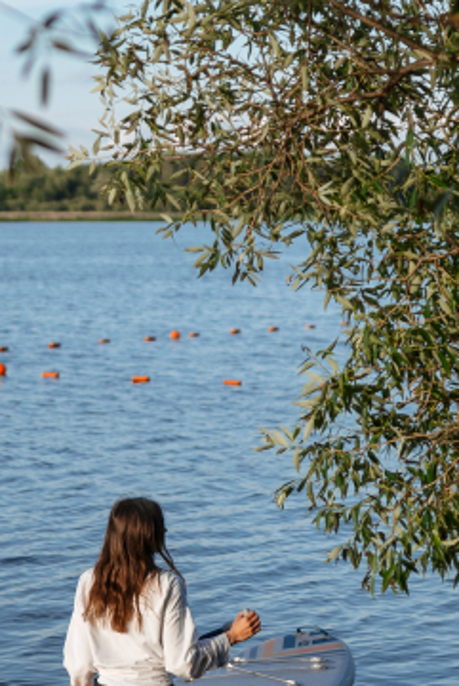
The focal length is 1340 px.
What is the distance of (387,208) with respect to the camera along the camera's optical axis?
20.5ft

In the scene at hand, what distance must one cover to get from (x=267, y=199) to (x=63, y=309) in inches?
1648

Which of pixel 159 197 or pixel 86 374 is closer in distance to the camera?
pixel 159 197

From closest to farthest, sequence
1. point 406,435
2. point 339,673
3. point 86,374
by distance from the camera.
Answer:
point 406,435 < point 339,673 < point 86,374

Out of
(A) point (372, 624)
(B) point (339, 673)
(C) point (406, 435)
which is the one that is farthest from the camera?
(A) point (372, 624)

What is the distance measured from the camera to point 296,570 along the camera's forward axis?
47.6 ft

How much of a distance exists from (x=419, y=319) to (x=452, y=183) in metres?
0.86

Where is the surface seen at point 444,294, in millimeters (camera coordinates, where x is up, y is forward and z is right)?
(226, 6237, 988)

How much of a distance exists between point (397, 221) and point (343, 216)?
31cm

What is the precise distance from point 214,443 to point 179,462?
167 cm

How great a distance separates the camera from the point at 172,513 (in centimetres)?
1693

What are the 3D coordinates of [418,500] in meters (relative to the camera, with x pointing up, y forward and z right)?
(-0.74, 6.49, 0.89)

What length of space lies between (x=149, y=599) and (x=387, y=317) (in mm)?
2145

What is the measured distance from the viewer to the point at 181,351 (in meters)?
34.8

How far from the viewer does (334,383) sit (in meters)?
6.67

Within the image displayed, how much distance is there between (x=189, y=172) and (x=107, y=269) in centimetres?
7082

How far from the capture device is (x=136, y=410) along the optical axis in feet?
82.4

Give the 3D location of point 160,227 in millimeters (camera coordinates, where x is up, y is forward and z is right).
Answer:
(598, 6941, -356)

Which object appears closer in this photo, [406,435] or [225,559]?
[406,435]

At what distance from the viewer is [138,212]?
6.95 meters

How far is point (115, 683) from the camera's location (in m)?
7.78

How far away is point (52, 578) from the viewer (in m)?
14.0

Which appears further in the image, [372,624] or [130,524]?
[372,624]
